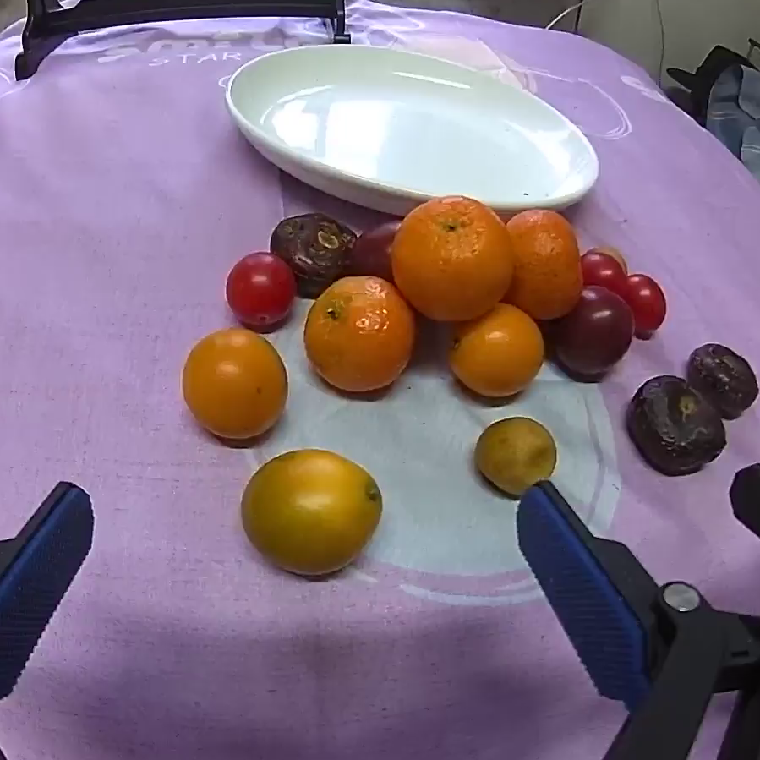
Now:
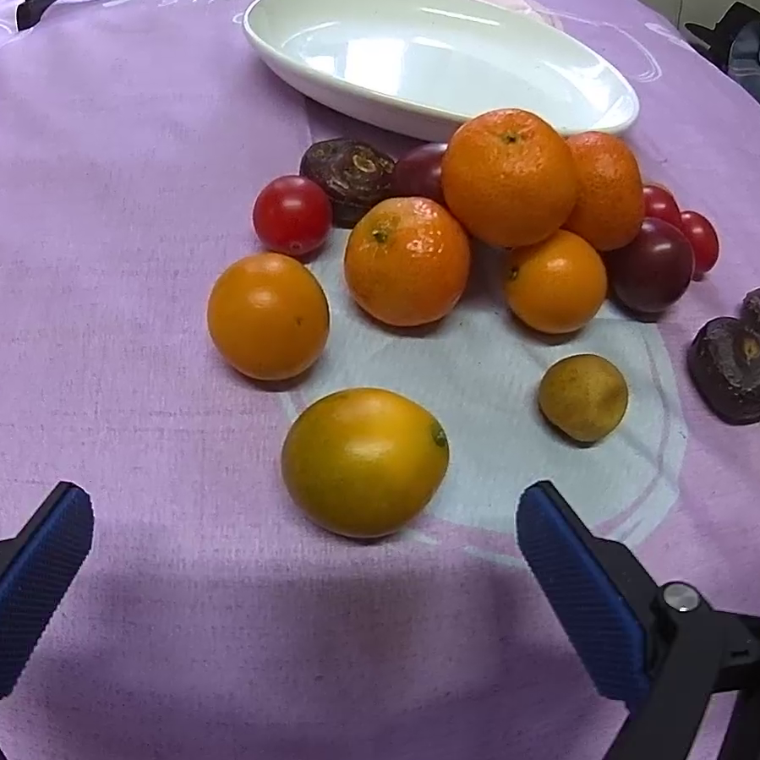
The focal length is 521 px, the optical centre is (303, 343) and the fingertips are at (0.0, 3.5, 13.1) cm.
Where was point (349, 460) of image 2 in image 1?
[294, 510]
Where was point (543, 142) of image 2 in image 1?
[481, 228]
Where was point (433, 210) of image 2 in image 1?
[382, 289]
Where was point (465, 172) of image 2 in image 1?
[409, 257]
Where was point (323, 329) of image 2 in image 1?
[281, 395]
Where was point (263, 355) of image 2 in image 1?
[228, 418]
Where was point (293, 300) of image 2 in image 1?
[254, 372]
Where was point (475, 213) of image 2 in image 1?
[418, 293]
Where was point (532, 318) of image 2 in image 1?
[473, 383]
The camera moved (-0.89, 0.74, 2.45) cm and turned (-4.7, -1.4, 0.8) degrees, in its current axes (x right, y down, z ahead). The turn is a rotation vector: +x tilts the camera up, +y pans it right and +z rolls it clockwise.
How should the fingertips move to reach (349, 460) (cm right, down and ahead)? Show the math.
In image 1: (294, 510)
Lens distortion: small
Corrected for the turn = (294, 510) rotated by (4.7, 1.4, -0.8) degrees = (309, 464)
Shift in x = 309 - 349 = -40 px
Pixels from centre = 309 - 303 = 6 px
Depth = (focal length × move right - pixels from centre × move ahead) / shift = (521 × (-0.89) - 6 × 2.45) / (-40) = (-463.69 - 14.7) / (-40) = -478.39 / (-40) = 12.0 cm
Right of the camera = (x - centre x) × depth / focal length = (349 - 303) × 12.0 / 521 = 1.1 cm
Down from the camera = (y - centre y) × depth / focal length = (460 - 343) × 12.0 / 521 = 2.7 cm
From the fingertips = (right, down, depth) - fingertips = (1.1, 2.7, 12.0) - (0.0, 3.5, 13.1) = (1.1, -0.8, -1.1) cm
Would closing now pinch that exact spot? yes
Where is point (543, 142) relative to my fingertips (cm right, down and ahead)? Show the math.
In image 1: (481, 228)
Lens distortion: too large to triangulate
Depth ≈ 13.8 cm
Right of the camera ≈ 7.3 cm
Down from the camera ≈ -6.1 cm
From the fingertips = (right, down, depth) - fingertips = (7.3, -6.1, 13.8) - (0.0, 3.5, 13.1) = (7.3, -9.6, 0.7) cm
Would closing now pinch that exact spot? no
